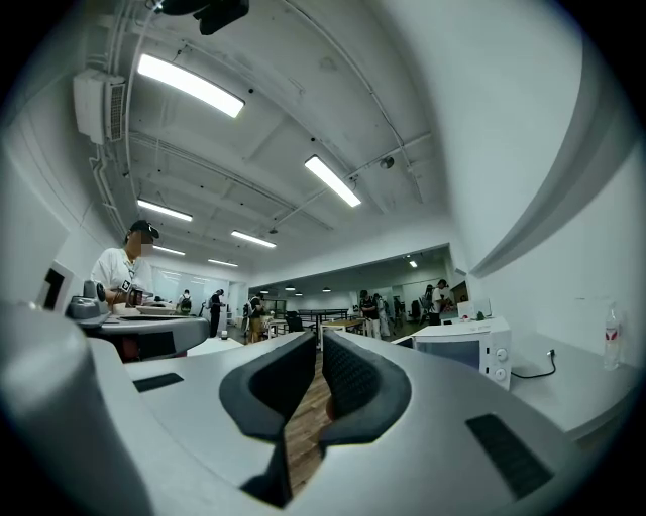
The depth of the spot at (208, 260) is 16.9 feet.
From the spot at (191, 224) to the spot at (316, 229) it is 13.8 feet.
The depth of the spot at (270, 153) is 6.9 feet.
